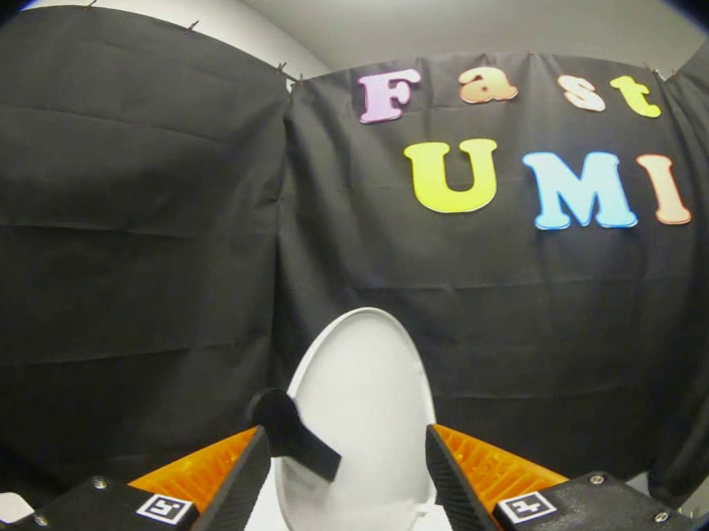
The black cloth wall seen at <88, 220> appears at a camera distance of 61 cm.
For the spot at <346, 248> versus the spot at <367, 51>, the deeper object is the spot at <367, 51>.
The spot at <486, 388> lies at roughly 90 cm from the camera.
